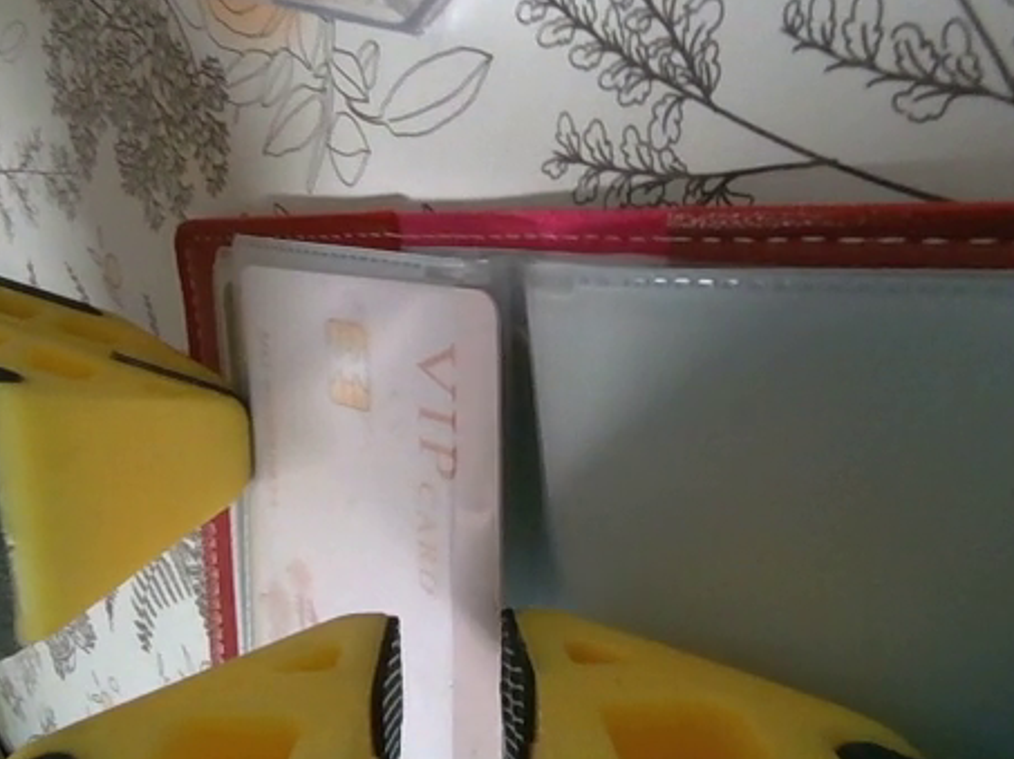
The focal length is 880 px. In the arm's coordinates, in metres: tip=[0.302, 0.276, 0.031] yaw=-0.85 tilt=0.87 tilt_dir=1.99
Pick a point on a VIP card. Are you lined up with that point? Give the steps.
VIP card: pixel (390, 453)
Spot straight below the gripper: (479, 635)
Gap right in the picture ~ -0.016 m
Gap up in the picture ~ 0.017 m
Picture right, in the arm's axes = (cos(yaw), sin(yaw)) = (cos(-0.85), sin(-0.85)) = (0.660, -0.751)
Picture up, in the arm's axes = (-sin(yaw), cos(yaw)) = (0.751, 0.660)
Move = gap right * picture right + gap up * picture up = -0.016 * (0.660, -0.751) + 0.017 * (0.751, 0.660) = (0.002, 0.023) m
Target = tip + move = (0.302, 0.276) + (0.002, 0.023) = (0.304, 0.299) m
Distance to move = sqrt(0.002**2 + 0.023**2) = 0.023 m
Lined up (within 0.02 m)? 0.023 >= 0.02, so no
